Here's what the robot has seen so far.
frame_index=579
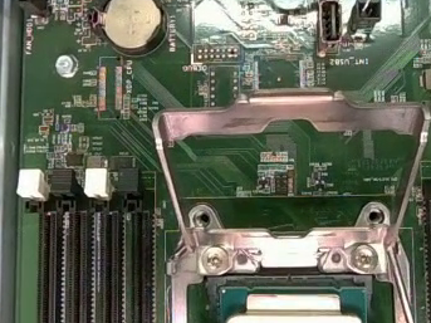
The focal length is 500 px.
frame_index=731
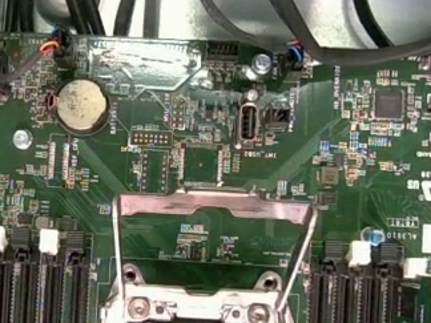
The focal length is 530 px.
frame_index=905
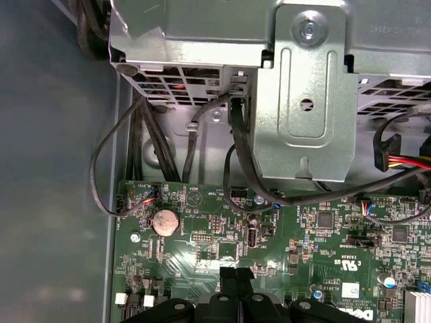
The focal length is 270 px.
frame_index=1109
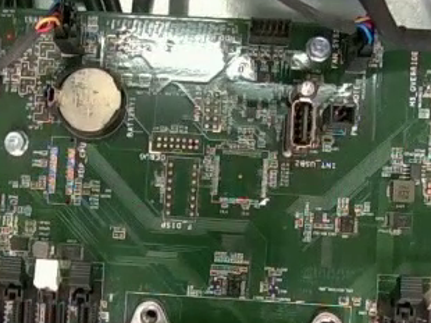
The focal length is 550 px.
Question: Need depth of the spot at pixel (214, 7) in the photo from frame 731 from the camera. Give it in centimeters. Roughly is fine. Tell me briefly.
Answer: Roughly 23 centimeters.

